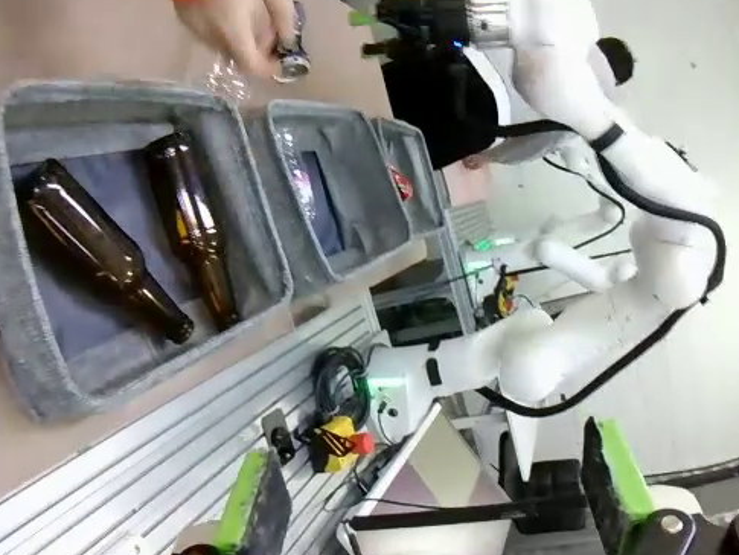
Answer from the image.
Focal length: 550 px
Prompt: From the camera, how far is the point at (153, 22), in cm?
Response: 54.1 centimeters

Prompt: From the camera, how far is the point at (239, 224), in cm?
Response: 54.9 centimeters

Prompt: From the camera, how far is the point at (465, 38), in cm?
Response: 70.6 centimeters

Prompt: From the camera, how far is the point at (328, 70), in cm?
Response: 96.2 centimeters

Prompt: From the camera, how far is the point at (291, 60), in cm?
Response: 74.0 centimeters

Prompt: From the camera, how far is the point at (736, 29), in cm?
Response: 266.6 centimeters

